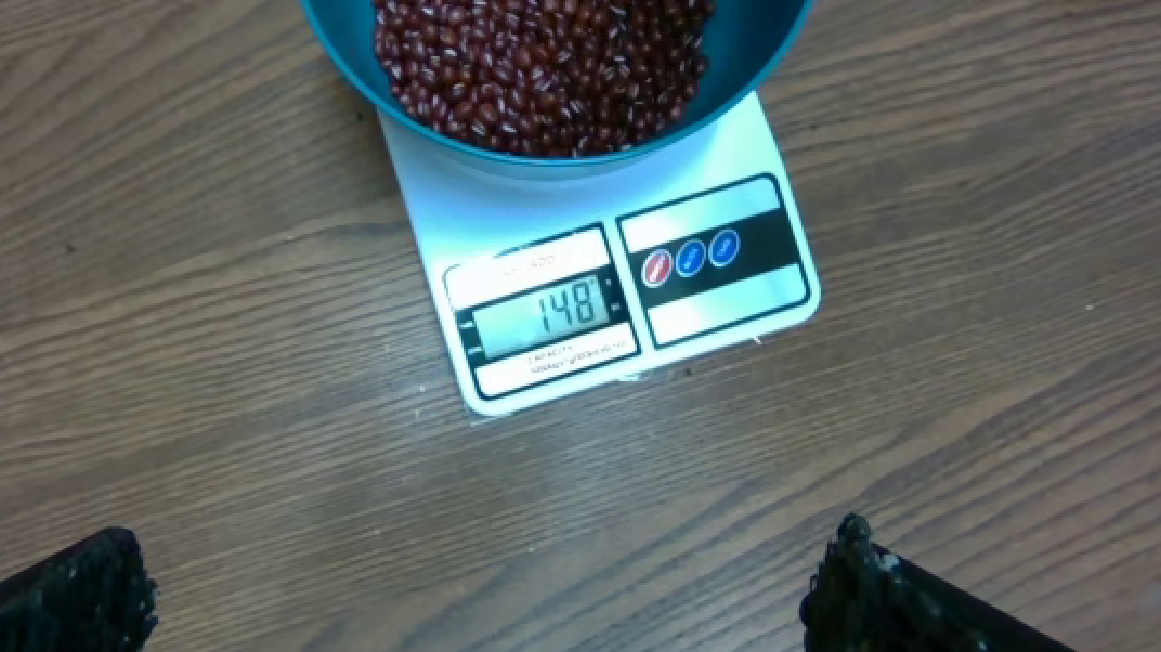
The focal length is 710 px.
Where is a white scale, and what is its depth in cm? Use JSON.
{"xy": [609, 274], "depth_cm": 28.4}
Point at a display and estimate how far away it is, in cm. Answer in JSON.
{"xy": [557, 310], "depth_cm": 28.3}
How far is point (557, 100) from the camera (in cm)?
24.8
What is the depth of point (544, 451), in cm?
29.3
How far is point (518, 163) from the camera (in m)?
0.204
